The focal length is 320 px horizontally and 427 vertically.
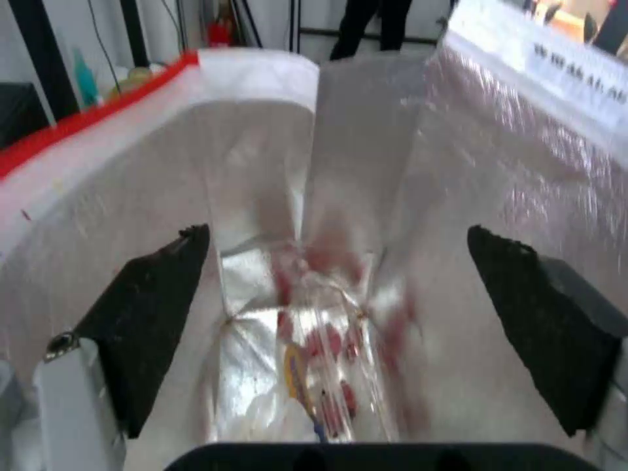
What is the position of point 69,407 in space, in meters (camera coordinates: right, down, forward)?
(-0.049, 0.026, 0.063)

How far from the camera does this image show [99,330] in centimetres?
7.5

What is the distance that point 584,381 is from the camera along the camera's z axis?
80mm

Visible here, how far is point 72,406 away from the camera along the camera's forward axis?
2.48 inches

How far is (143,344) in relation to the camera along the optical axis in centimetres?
8.5

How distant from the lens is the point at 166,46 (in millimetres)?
1571

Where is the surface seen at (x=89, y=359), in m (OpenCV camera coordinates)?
(-0.050, 0.021, 0.070)

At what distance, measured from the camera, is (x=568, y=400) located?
8.4cm

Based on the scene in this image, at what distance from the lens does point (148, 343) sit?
8.7 cm

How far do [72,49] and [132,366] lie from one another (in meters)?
1.086

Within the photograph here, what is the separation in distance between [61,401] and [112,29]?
1.368m

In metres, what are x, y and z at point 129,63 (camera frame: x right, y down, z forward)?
(-0.713, -0.493, 1.215)

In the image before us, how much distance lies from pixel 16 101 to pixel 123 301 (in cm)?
68.8

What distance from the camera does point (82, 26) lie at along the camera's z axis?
92.6 cm

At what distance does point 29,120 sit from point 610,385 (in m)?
0.763

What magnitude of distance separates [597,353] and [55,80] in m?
0.938

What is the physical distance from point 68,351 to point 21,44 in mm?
944

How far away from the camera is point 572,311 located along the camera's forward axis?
82 millimetres
